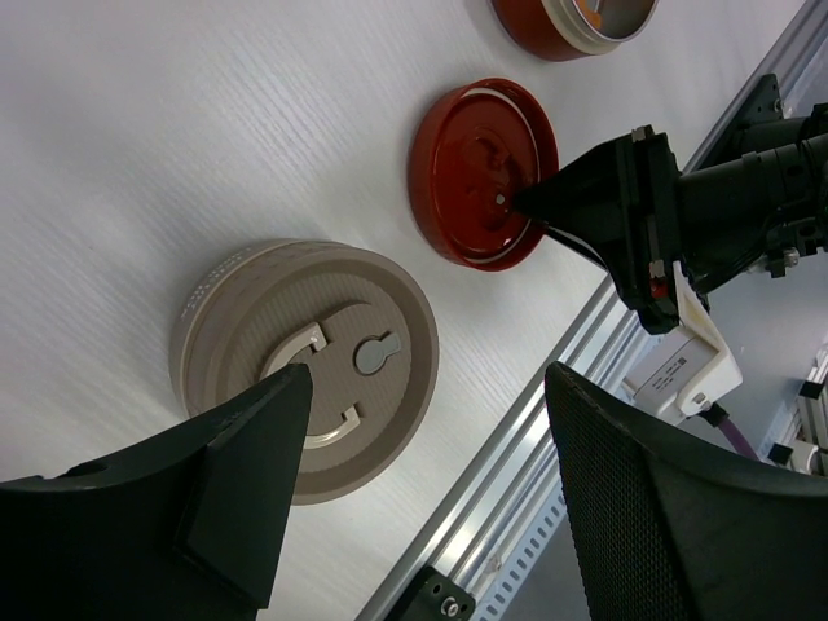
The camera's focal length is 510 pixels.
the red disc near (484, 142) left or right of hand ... right
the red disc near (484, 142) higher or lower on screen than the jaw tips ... higher
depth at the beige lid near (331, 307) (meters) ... 0.22
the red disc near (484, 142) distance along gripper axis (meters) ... 0.21
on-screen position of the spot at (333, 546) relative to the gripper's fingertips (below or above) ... below
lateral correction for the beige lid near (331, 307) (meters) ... left: 0.04
